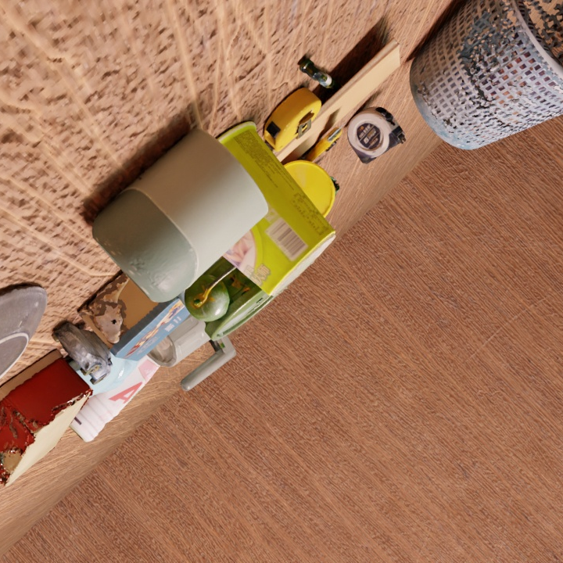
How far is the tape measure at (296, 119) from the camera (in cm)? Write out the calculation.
Opposite edges: (267, 142), (315, 95)
True size parallel to the image plane ≈ 6.3 cm
Size in pixels = √((315 - 267)² + (142 - 95)²) = 67 px
Focal length ≈ 720 px
Depth = focal length × true size / size in pixels = 720 × 6.3 / 67 = 67.7 cm
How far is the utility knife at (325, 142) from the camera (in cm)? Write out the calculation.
Opposite edges: (303, 159), (341, 127)
True size parallel to the image plane ≈ 5.8 cm
Size in pixels = √((341 - 303)² + (159 - 127)²) = 50 px
Depth = focal length × true size / size in pixels = 720 × 5.8 / 50 = 83.5 cm
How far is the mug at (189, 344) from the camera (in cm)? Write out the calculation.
Opposite edges: (180, 387), (231, 341)
True size parallel to the image plane ≈ 9.4 cm
Size in pixels = √((231 - 180)² + (387 - 341)²) = 69 px
Depth = focal length × true size / size in pixels = 720 × 9.4 / 69 = 98.1 cm
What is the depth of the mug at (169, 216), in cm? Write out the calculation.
Opposite edges: (122, 270), (241, 163)
True size parallel to the image plane ≈ 11.8 cm
Size in pixels = √((241 - 122)² + (270 - 163)²) = 160 px
Depth = focal length × true size / size in pixels = 720 × 11.8 / 160 = 53.1 cm
